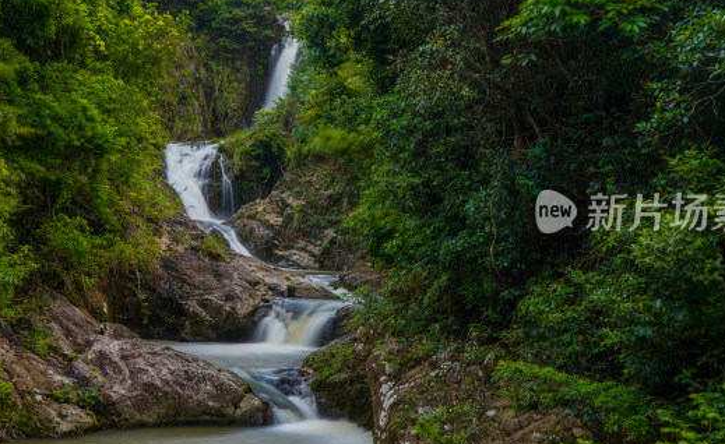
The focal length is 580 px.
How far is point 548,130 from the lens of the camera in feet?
22.7

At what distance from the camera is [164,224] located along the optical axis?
15.4 meters

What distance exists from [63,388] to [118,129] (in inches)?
187

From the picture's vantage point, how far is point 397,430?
6.74m

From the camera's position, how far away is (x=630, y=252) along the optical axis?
494 cm

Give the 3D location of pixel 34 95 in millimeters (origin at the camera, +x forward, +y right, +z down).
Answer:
(9087, -5563, -2148)

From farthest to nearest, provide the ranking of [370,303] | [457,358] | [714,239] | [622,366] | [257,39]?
[257,39] > [370,303] > [457,358] > [622,366] > [714,239]

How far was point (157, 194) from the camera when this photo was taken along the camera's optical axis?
12.5 metres

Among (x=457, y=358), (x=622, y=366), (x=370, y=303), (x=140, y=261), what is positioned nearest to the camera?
(x=622, y=366)

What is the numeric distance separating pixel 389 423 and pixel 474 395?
1304 millimetres

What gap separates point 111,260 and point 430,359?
7873 millimetres

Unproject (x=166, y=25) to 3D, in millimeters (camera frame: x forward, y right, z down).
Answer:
(13562, -4812, -4835)

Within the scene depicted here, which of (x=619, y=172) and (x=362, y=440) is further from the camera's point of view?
(x=362, y=440)

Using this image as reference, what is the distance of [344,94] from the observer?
461 inches

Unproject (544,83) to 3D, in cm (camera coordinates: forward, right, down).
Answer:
(677, 201, -157)

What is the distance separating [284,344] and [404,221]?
7.55 metres

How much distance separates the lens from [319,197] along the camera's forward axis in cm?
2088

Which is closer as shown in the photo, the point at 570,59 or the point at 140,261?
the point at 570,59

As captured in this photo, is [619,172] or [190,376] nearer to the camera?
[619,172]

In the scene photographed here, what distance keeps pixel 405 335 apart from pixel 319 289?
30.8ft

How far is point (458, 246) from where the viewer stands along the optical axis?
6769mm

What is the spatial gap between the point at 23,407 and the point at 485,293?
21.5 feet

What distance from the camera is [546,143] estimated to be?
6.56 metres
